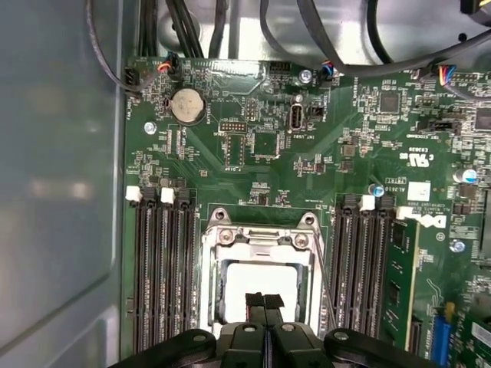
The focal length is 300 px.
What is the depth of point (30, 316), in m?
0.120
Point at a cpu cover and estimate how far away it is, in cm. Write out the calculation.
Pixel: (261, 238)
Edge pixels: (200, 271), (322, 273)
Span in pixels = √((322 − 200)² + (273 − 271)²) = 122 px
Actual span ≈ 7.7 cm
Depth = focal length × actual span ÷ span in pixels = 300 × 7.7 ÷ 122 = 18.9 cm
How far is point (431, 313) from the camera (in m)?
0.191
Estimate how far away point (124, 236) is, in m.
0.193
